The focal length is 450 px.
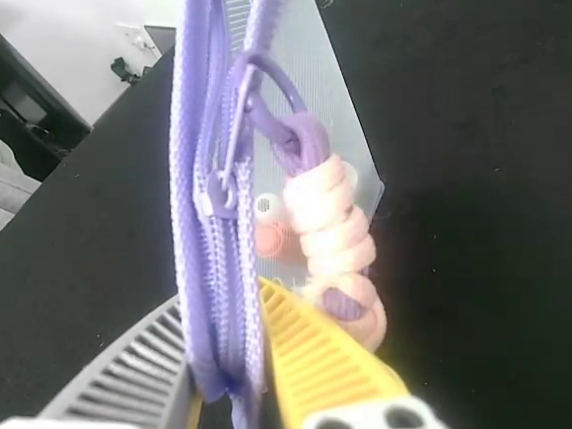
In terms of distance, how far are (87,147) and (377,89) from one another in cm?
30.9

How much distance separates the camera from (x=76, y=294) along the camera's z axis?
0.37 meters

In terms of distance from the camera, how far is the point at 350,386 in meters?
0.09

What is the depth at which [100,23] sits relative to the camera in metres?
1.10

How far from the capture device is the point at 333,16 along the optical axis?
0.43m

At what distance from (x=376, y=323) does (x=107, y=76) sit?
126.1 centimetres

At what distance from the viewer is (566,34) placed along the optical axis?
32.2 centimetres

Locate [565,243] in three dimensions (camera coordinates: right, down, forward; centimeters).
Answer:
(15.0, 1.5, 24.8)

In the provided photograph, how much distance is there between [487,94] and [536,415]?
0.688 feet

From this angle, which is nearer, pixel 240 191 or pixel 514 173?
pixel 240 191

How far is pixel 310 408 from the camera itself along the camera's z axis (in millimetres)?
83

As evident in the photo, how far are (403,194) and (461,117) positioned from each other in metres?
0.07

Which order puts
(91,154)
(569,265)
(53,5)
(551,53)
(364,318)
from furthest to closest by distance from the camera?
(53,5), (91,154), (551,53), (569,265), (364,318)

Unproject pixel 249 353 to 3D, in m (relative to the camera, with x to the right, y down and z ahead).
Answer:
(-0.008, 0.032, 0.103)

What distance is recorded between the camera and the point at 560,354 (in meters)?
0.22

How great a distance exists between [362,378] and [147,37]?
1117 mm

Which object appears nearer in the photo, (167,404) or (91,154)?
(167,404)

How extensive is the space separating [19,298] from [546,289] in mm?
403

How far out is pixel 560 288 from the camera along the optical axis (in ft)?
0.78

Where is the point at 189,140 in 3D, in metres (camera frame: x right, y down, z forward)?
(-0.021, -0.016, 0.099)

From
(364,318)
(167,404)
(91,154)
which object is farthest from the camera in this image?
(91,154)

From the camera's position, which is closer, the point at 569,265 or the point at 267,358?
the point at 267,358

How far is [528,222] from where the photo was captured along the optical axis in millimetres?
262
